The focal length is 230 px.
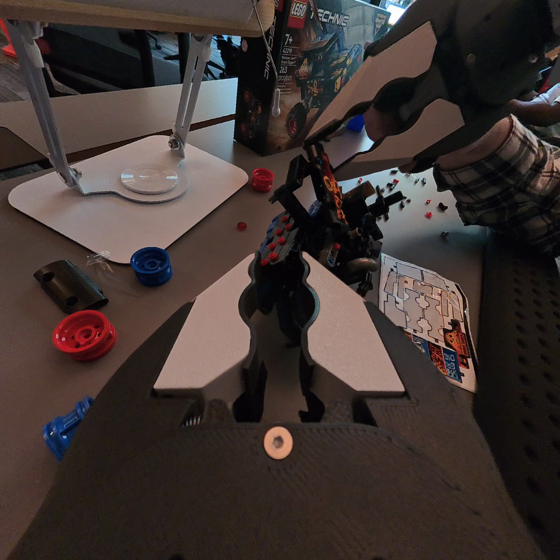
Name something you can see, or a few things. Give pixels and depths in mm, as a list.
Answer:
- lego truck (321, 230): 154 mm

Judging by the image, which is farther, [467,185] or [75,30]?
[75,30]

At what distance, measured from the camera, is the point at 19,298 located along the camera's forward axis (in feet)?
0.593

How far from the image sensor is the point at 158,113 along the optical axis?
0.411 metres

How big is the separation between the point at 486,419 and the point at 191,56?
0.433 m

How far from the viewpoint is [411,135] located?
16.4 cm

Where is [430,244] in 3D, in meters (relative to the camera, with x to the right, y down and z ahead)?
(0.221, -0.052, 0.346)

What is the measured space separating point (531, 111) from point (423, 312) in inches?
64.77

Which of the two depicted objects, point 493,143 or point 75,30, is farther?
point 75,30

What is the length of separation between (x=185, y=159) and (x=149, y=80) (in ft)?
2.516

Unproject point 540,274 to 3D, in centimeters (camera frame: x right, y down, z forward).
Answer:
(35.5, -0.7, 32.0)

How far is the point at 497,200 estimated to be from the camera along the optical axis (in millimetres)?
285

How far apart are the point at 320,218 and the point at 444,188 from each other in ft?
0.861

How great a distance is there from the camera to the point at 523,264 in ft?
1.069

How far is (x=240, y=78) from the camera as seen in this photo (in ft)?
1.129

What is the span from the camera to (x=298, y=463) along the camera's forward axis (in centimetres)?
4.6

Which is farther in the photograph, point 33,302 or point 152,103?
point 152,103

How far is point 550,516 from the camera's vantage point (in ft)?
0.493
